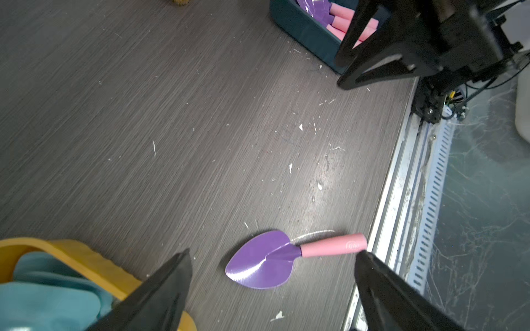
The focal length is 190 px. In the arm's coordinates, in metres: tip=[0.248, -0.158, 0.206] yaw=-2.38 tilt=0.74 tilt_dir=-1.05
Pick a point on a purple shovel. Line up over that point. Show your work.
Purple shovel: at (260, 266)
Spot straight below the gripper: (242, 228)
Gap right in the picture ≈ 0.025 m
Gap up in the picture ≈ -0.046 m
Picture right, in the arm's axes = (cos(yaw), sin(yaw)) = (cos(-2.38), sin(-2.38)) = (-0.724, -0.690)
Picture up, in the arm's axes = (-sin(yaw), cos(yaw)) = (0.690, -0.724)
Move = gap right × picture right + gap up × picture up = 0.025 × (-0.724, -0.690) + (-0.046) × (0.690, -0.724) = (-0.050, 0.016) m
New position = tip + move = (0.248, -0.158) + (-0.050, 0.016) = (0.198, -0.142) m
Distance to move = √((-0.050)² + 0.016²) = 0.052 m
Lined up to begin with (within 0.02 m)? 0.052 ≥ 0.02, so no
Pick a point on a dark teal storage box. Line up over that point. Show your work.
Dark teal storage box: at (293, 19)
Spot straight below the gripper: (242, 228)
Gap right in the picture ≈ 0.077 m
Gap up in the picture ≈ 0.339 m
Picture right, in the arm's axes = (cos(yaw), sin(yaw)) = (cos(-2.38), sin(-2.38)) = (-0.724, -0.690)
Picture up, in the arm's axes = (-sin(yaw), cos(yaw)) = (0.690, -0.724)
Move = gap right × picture right + gap up × picture up = 0.077 × (-0.724, -0.690) + 0.339 × (0.690, -0.724) = (0.178, -0.299) m
New position = tip + move = (0.248, -0.158) + (0.178, -0.299) = (0.426, -0.457) m
Distance to move = √(0.178² + (-0.299)²) = 0.348 m
Lined up to begin with (within 0.02 m)? 0.348 ≥ 0.02, so no
